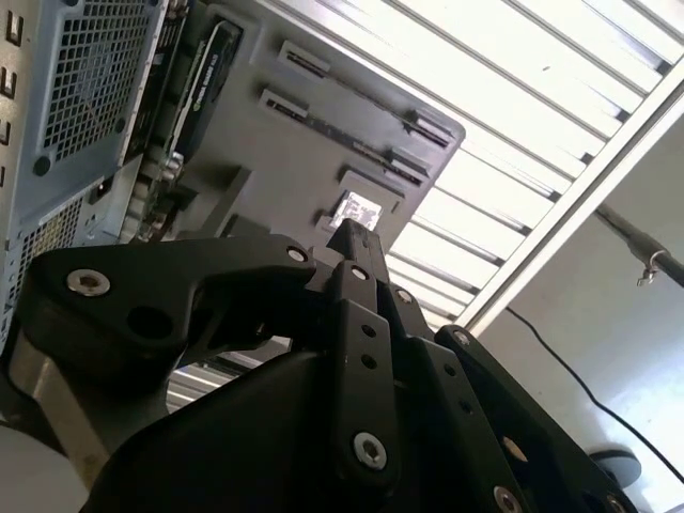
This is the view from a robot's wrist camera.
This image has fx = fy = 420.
Input: is the surface at (63, 182) further away than 10 cm from cam
A: Yes
B: No
Output: A
Input: Work out how far the surface at (670, 242) is from the camera's viewpoint.
A: 86.5 cm
B: 50.0 cm
Output: A
Input: Quick one: the surface at (88, 138) or the surface at (610, 46), which is farther out from the camera?
A: the surface at (610, 46)
B: the surface at (88, 138)
Output: A
Input: Does the surface at (156, 57) appear closer to the camera than the surface at (671, 226) in this picture?
A: Yes
B: No
Output: A
Input: Can you tell how far the surface at (206, 186) is from the camera?
A: 36.7 cm
B: 55.3 cm
C: 24.3 cm
Output: A
Input: Estimate the real-world distance between the surface at (63, 182) and the surface at (670, 242).
A: 215.1 cm
B: 104.9 cm
Output: B
